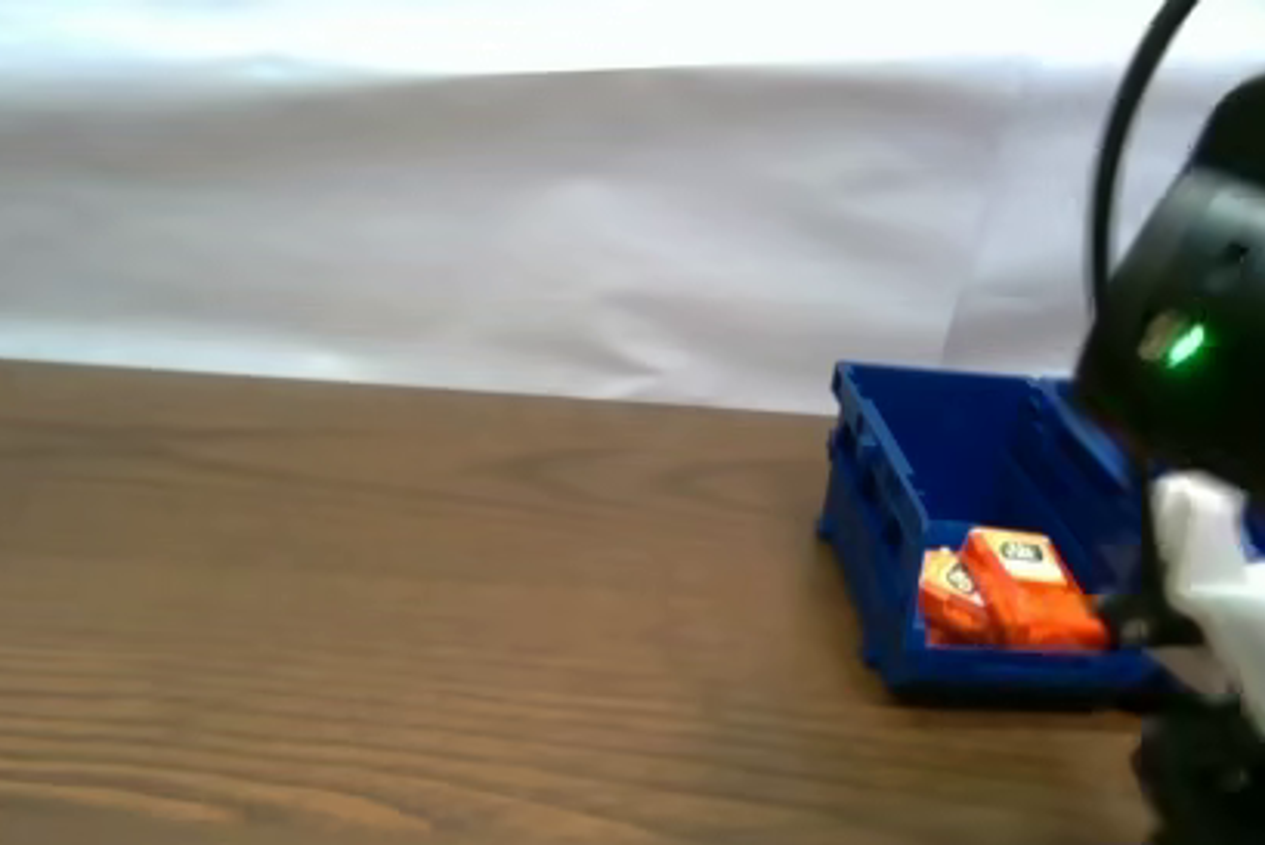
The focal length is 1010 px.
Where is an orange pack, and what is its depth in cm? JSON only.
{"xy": [1040, 608], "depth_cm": 37.8}
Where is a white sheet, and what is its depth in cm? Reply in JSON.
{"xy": [629, 199], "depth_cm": 53.6}
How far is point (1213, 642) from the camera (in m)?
0.236
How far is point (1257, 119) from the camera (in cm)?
15.1
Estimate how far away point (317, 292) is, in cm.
56.7
